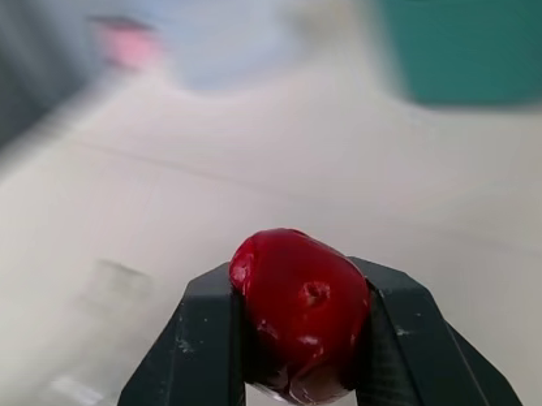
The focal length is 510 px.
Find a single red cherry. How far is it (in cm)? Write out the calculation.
Position in the image: (301, 312)
Opposite edges: (290, 229), (320, 404)
Size in pixels = √((320 − 290)² + (404 − 229)²) = 178 px
Real size ≈ 2.8 cm
Depth = focal length × real size / size in pixels = 510 × 2.8 / 178 = 8.0 cm
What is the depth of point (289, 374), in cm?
7.4
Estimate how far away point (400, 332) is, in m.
0.066
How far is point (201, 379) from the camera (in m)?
0.061
